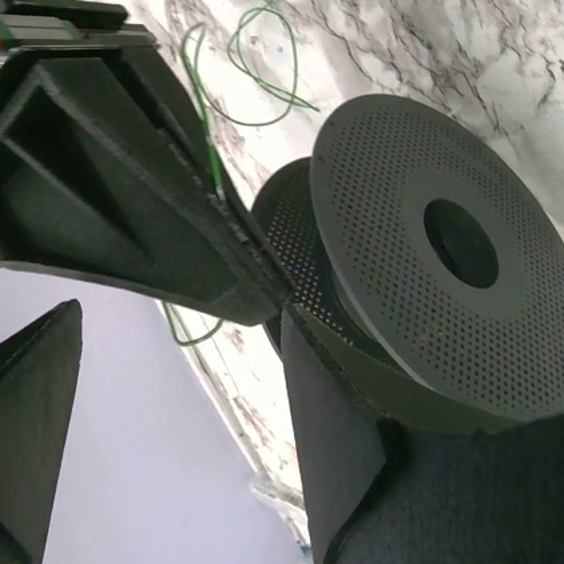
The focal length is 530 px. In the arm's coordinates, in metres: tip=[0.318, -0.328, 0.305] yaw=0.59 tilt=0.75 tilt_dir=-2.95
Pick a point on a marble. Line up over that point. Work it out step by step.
Marble: pixel (492, 23)
Where the gripper would land: (491, 82)
Gap right in the image: about -0.010 m
Gap up in the image: about 0.034 m
Image right, in the arm's axes = (cos(yaw), sin(yaw)) = (cos(0.59), sin(0.59)) = (0.831, 0.556)
Image up, in the arm's axes = (-sin(yaw), cos(yaw)) = (-0.556, 0.831)
Move = gap right * image right + gap up * image up = -0.010 * (0.831, 0.556) + 0.034 * (-0.556, 0.831) = (-0.027, 0.023) m
New position = tip + move = (0.318, -0.328) + (-0.027, 0.023) = (0.291, -0.305) m
Length of the move = sqrt((-0.027)^2 + 0.023^2) = 0.035 m
Lined up already (within 0.02 m)? 0.035 >= 0.02, so no
